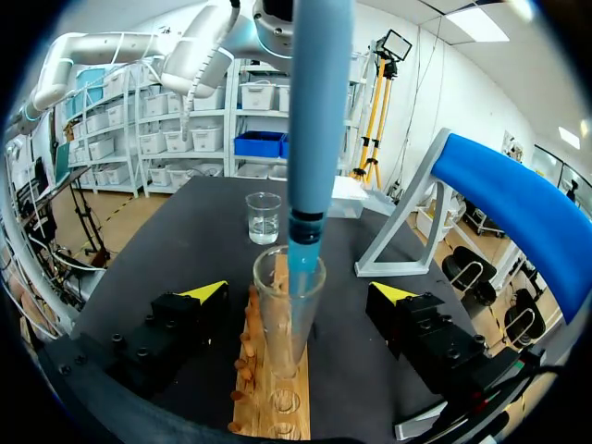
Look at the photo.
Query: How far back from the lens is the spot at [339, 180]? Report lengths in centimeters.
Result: 52
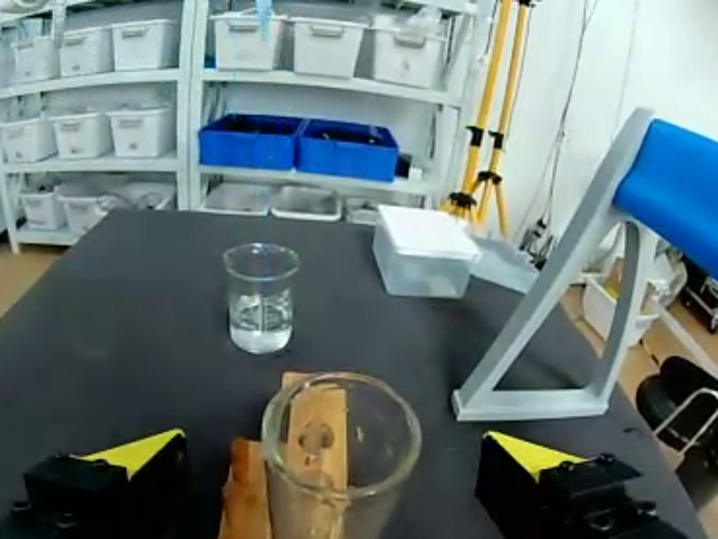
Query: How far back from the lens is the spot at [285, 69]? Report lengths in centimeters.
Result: 160
